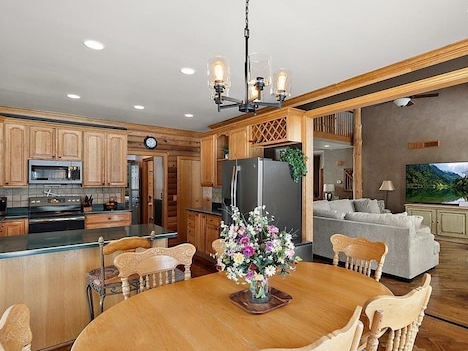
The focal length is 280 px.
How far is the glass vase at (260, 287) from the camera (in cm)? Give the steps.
Edge pixels: (258, 275), (258, 303)
Actual span ≈ 14.9 cm
Span in pixels = 303 - 275 = 28 px
Depth = focal length · actual span / span in pixels = 280 · 14.9 / 28 = 149.0 cm
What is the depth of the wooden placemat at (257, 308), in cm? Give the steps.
Edge pixels: (232, 302), (292, 298)
Actual span ≈ 32.2 cm
Span in pixels = √((292 - 232)² + (302 - 298)²) = 60 px
Depth = focal length · actual span / span in pixels = 280 · 32.2 / 60 = 150.3 cm
